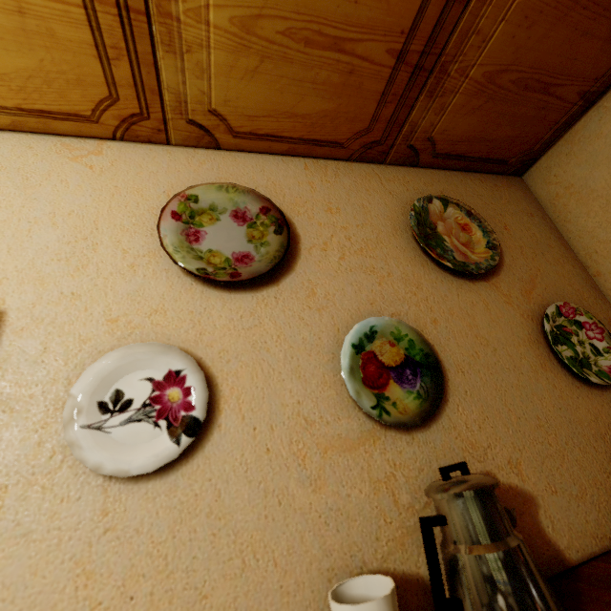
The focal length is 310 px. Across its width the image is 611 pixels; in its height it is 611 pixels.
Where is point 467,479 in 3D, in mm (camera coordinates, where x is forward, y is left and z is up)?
(583, -309, -332)

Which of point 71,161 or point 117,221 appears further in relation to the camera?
point 71,161

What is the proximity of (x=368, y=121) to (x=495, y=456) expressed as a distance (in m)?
1.14

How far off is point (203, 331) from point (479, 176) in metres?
1.44

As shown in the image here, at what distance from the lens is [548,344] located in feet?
3.41

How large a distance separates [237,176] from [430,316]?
801 mm

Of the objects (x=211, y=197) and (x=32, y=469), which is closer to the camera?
(x=32, y=469)

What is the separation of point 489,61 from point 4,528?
170cm

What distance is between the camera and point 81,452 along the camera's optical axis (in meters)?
0.58

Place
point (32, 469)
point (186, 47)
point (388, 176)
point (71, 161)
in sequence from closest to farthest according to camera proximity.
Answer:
point (32, 469)
point (186, 47)
point (71, 161)
point (388, 176)

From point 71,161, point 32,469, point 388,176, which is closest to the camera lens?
point 32,469

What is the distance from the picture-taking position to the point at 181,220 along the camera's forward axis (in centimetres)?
88

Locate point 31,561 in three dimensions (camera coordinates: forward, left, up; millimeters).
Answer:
(516, 463, -433)

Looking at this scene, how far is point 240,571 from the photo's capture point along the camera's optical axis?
0.57m

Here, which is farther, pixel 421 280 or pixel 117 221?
pixel 421 280

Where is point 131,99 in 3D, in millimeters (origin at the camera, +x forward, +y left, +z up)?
(906, 517, 610)

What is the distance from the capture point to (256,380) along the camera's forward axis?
29.4 inches

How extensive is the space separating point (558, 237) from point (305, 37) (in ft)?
4.30

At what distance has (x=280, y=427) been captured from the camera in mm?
710

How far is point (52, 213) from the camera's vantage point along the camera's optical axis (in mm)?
826

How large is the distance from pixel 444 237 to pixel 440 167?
1.45 ft

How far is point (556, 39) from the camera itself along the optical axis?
99cm

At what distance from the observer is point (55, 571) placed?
1.70 feet
